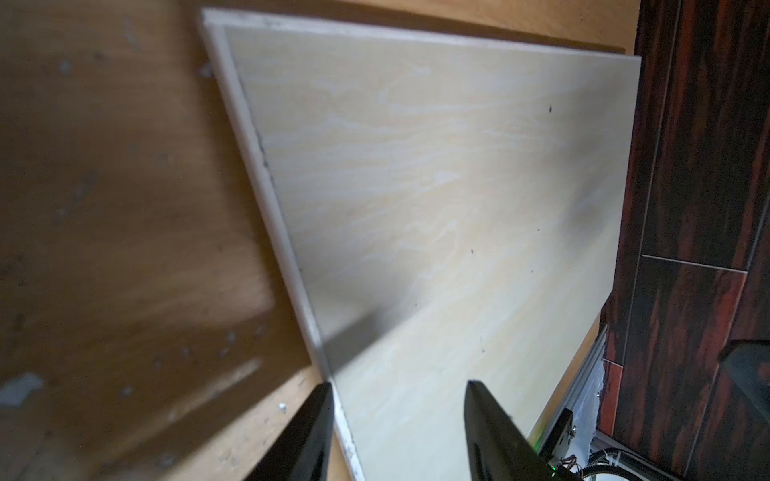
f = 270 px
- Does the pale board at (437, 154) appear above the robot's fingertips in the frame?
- Yes.
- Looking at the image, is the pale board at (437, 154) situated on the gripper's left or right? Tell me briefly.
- Looks like right.
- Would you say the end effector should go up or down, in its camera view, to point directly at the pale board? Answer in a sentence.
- That's a move up.
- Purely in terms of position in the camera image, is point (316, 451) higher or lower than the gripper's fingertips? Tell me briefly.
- In the camera image, point (316, 451) appears lower than the gripper's fingertips.
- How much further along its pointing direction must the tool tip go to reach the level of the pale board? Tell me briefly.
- 5.6 cm forward.
